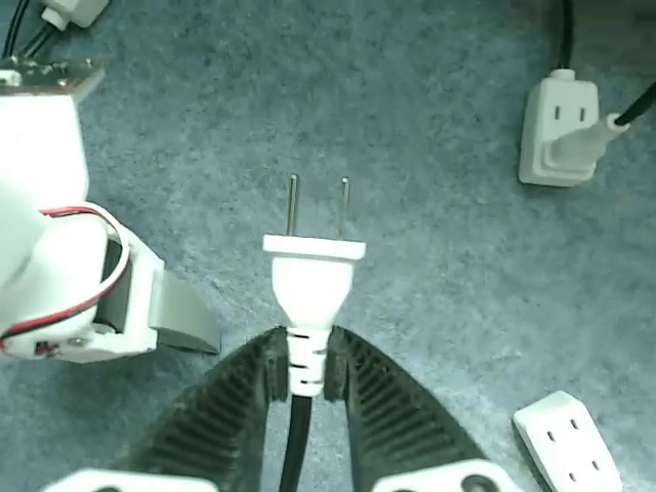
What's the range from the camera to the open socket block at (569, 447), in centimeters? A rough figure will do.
Roughly 21 cm from the viewpoint.
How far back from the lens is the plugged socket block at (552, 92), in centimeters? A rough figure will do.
It's roughly 22 cm from the lens.
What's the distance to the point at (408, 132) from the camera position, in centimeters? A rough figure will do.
Depth: 24 cm.
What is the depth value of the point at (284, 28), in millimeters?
Looks like 241 mm.
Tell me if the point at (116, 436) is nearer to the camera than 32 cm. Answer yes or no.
yes
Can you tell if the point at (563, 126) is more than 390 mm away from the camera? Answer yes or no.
no
